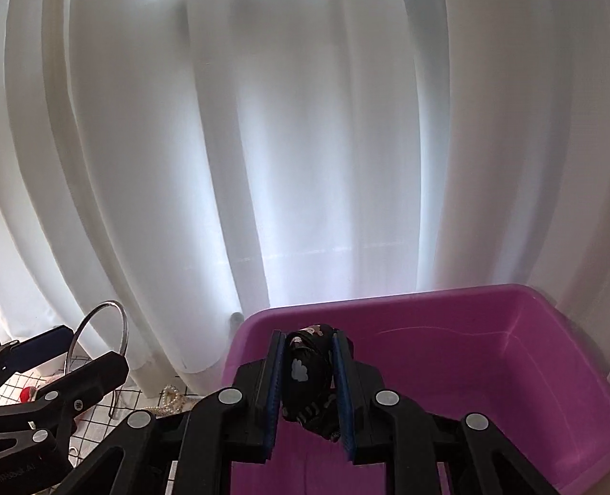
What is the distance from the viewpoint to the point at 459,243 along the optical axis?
0.296 metres

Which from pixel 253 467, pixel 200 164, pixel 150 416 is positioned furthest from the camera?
pixel 200 164

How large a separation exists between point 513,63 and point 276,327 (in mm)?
368

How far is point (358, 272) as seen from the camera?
38.0cm

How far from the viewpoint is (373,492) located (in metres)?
0.265

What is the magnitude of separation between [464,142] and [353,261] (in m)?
0.200

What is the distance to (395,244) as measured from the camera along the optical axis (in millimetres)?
309

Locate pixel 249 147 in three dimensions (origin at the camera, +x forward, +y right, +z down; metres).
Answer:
(0.301, -0.059, -0.108)

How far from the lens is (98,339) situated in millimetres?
385

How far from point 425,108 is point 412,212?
112 mm

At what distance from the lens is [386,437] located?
0.061m

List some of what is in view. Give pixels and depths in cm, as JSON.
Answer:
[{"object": "open purple bin", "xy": [441, 346], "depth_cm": 33.3}, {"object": "pearl clip", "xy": [169, 397], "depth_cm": 42.4}, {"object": "small black patterned accessory", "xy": [305, 372], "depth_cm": 10.6}]

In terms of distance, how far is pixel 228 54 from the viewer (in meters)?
0.228

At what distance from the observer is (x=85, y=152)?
0.238m

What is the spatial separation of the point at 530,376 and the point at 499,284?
13.3cm

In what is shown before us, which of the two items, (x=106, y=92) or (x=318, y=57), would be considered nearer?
(x=106, y=92)

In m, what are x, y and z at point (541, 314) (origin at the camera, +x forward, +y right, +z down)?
(0.266, 0.287, 0.074)
